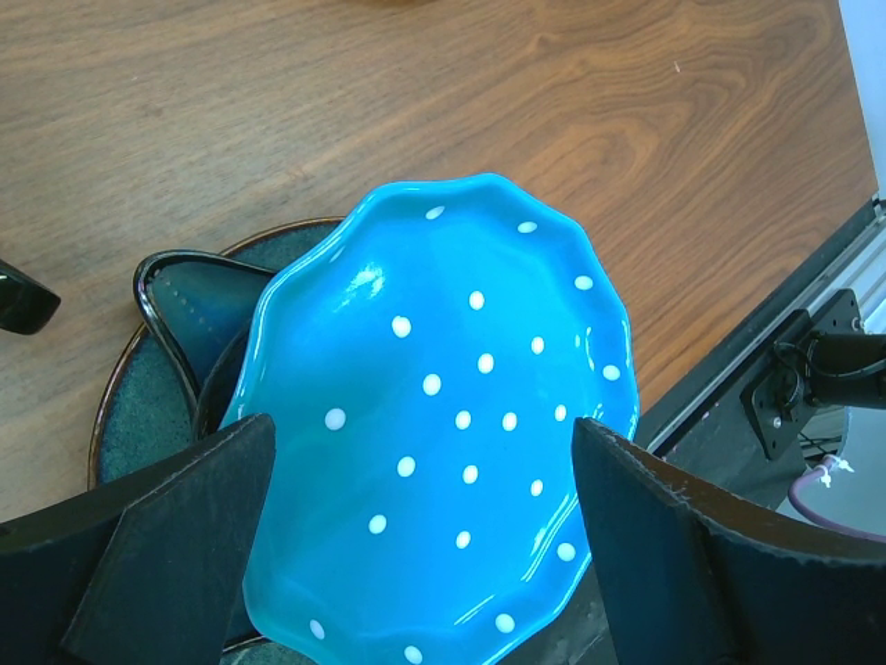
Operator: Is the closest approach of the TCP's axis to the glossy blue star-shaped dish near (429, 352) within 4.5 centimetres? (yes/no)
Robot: Yes
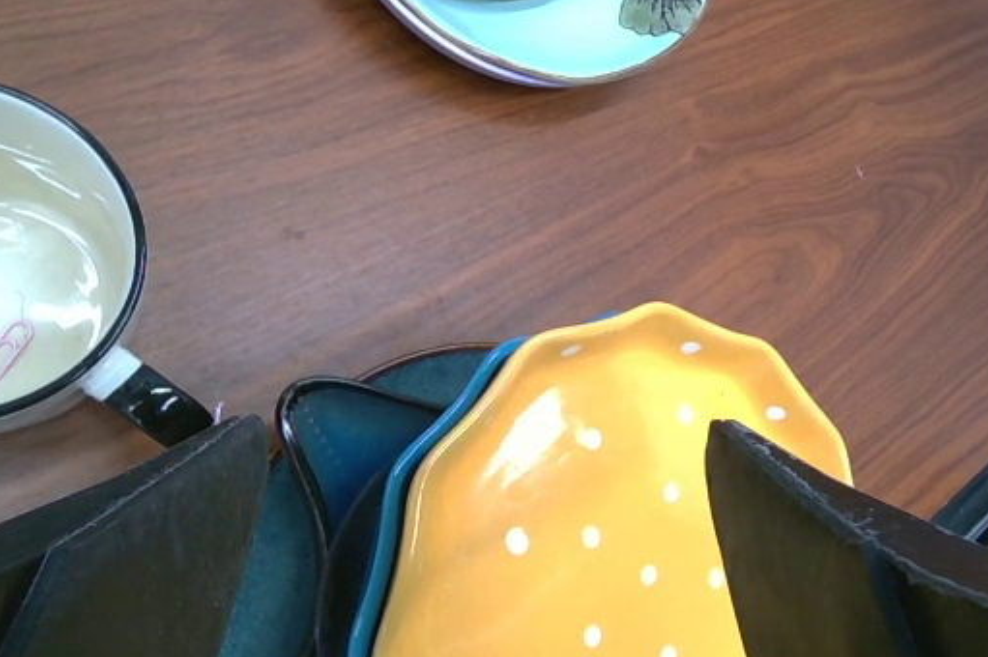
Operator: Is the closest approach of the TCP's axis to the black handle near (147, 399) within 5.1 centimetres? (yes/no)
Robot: No
